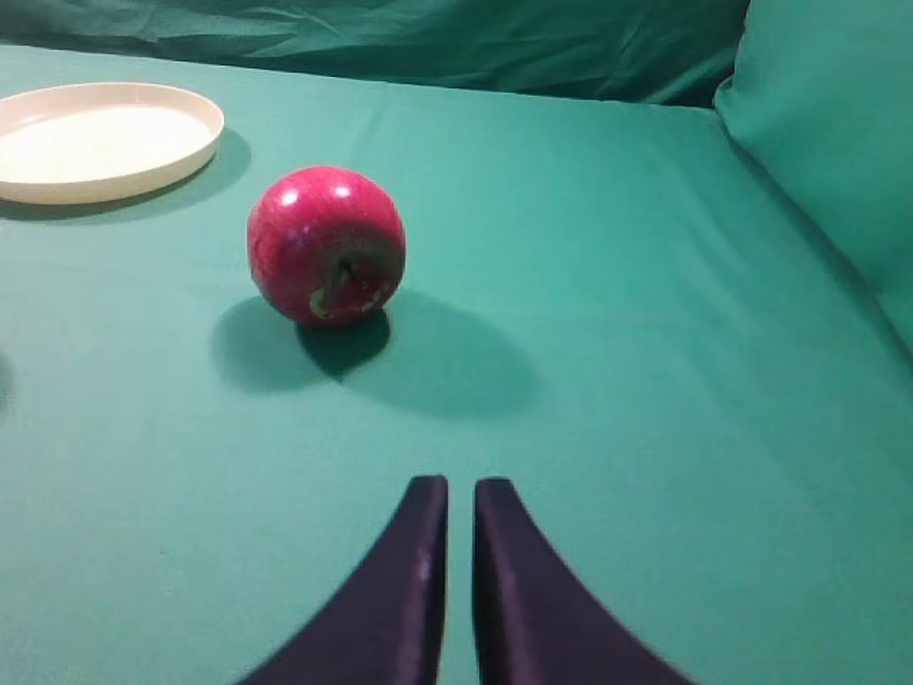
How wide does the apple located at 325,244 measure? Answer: 8 centimetres
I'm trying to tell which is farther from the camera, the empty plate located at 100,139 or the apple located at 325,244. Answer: the empty plate
